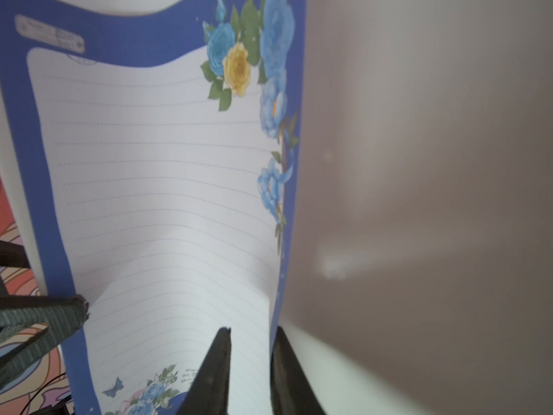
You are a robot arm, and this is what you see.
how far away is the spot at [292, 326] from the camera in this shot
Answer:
4.6 inches.
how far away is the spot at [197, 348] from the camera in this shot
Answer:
6.3 inches.
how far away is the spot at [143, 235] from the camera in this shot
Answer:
4.9 inches.
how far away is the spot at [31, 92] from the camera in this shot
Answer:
3.2 inches.
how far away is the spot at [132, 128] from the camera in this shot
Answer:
4.0 inches.
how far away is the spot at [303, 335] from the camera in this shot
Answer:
4.5 inches.
